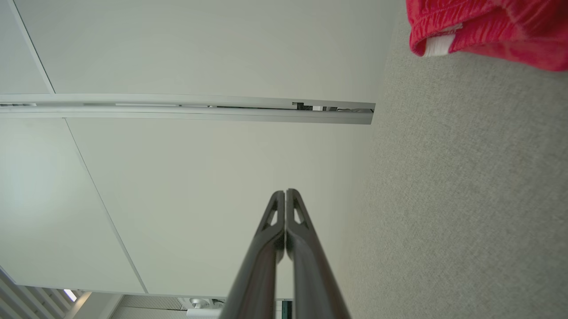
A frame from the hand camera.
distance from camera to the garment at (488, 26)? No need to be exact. It's 12 cm away.
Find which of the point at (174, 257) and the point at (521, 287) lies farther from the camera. The more distant is the point at (174, 257).
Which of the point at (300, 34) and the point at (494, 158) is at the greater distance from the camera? The point at (300, 34), I'd say.
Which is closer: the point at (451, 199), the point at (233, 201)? The point at (451, 199) is closer to the camera.
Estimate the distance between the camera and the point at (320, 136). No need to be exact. About 67 cm.
